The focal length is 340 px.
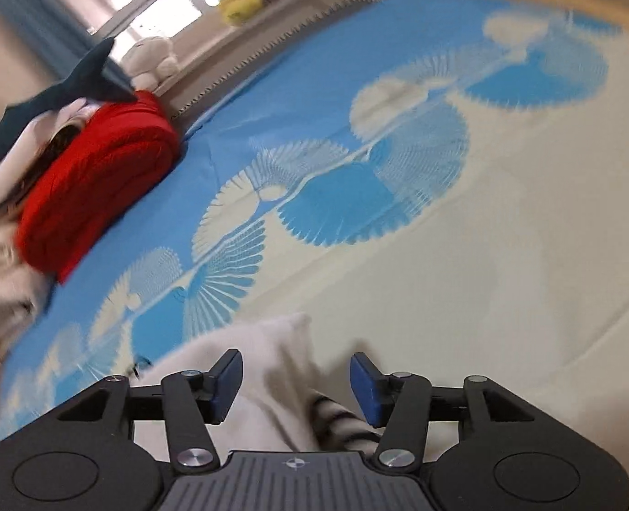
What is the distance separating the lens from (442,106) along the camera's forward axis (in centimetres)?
42.5

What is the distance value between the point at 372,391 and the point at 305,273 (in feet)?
0.914

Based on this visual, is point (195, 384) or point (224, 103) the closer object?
point (195, 384)

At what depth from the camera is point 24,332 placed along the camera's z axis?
0.831 meters

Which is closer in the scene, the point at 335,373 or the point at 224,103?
the point at 335,373

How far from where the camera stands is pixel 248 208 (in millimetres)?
513

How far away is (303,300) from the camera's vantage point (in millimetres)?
348

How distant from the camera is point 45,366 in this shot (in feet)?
2.003

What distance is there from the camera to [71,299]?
725mm

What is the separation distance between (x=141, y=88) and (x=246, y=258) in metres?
1.063

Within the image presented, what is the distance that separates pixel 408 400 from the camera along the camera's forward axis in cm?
7.9

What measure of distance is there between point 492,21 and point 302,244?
2.025ft

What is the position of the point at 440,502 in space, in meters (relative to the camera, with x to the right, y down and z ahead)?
(0.021, 0.040, 0.043)

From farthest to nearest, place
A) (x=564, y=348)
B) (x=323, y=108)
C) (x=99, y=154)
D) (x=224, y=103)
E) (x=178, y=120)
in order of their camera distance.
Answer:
1. (x=178, y=120)
2. (x=224, y=103)
3. (x=99, y=154)
4. (x=323, y=108)
5. (x=564, y=348)

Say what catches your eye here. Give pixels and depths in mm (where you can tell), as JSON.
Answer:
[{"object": "shark plush", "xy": [67, 90], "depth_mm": 718}, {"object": "bed sheet", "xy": [483, 246], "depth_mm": 280}, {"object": "white cloth", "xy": [255, 360]}]

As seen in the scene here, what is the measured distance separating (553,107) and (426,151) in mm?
185

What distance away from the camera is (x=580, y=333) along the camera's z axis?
0.625 ft

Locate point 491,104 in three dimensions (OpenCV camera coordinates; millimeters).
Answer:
(234, -201, 379)
